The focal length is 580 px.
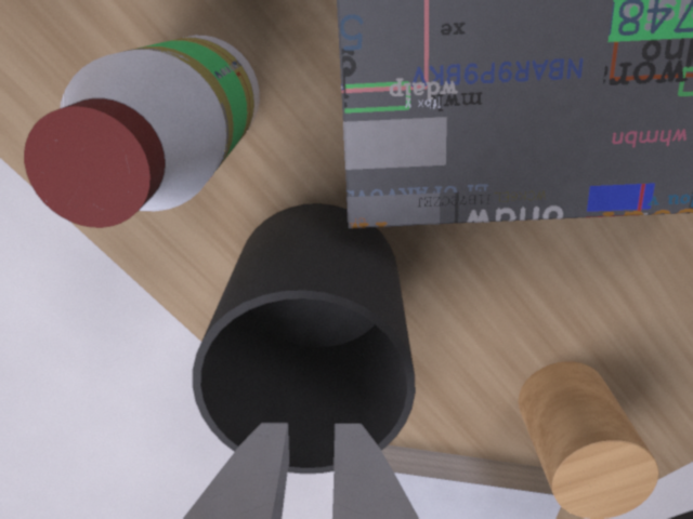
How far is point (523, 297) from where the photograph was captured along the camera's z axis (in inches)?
11.37

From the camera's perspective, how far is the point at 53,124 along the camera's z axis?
0.135 meters

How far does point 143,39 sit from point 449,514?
0.284 meters

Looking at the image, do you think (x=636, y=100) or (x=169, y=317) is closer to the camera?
(x=636, y=100)

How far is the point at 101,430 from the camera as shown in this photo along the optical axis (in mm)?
328

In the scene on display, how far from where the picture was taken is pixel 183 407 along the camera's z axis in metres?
0.320

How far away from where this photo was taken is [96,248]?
0.923ft

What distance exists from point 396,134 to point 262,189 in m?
0.087

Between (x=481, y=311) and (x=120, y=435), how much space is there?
8.35 inches

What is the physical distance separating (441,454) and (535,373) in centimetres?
7.2

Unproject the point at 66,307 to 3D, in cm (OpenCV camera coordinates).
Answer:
(-14.2, 2.4, 29.5)

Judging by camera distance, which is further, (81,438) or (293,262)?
(81,438)

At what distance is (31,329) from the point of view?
30.1 cm

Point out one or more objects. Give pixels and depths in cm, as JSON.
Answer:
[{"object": "mug", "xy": [308, 340], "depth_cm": 29.6}, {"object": "block", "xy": [471, 486], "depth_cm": 31.3}, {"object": "bottle", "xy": [141, 130], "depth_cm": 14.1}, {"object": "box", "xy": [515, 109], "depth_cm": 19.8}, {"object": "cylinder", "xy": [586, 442], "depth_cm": 25.2}]

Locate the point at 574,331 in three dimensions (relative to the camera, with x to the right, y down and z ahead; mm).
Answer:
(116, 37, 296)

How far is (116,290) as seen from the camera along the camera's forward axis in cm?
29.1

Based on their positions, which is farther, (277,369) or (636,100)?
(277,369)

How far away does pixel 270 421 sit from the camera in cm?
23.9
